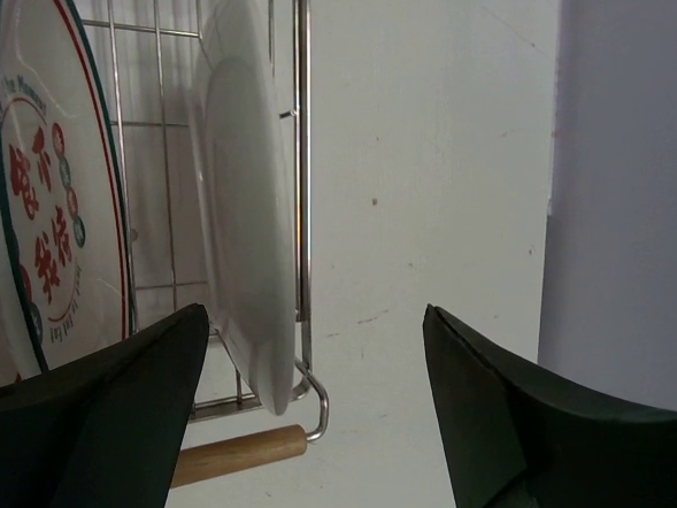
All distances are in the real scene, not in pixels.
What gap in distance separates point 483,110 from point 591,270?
0.677 feet

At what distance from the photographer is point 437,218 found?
0.44 m

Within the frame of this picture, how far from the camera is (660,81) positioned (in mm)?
402

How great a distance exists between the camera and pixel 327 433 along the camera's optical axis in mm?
427

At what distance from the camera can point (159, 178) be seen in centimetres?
32.5

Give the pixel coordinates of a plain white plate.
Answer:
(248,201)

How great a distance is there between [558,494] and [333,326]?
353 mm

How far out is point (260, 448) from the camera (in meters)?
0.19

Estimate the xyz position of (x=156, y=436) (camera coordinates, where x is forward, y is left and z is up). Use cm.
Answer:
(10.5, 4.3, -4.4)

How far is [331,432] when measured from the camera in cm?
42.9

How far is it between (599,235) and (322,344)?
30.9 cm

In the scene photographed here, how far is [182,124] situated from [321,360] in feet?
0.76

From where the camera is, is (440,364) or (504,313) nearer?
(440,364)

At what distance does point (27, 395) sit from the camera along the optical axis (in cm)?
7.2

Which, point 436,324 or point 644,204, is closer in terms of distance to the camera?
point 436,324

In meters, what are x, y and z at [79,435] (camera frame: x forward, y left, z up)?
(0.073, 0.043, -0.030)

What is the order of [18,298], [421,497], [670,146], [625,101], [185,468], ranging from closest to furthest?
[18,298]
[185,468]
[670,146]
[625,101]
[421,497]

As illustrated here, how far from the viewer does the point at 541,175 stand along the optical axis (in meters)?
0.49
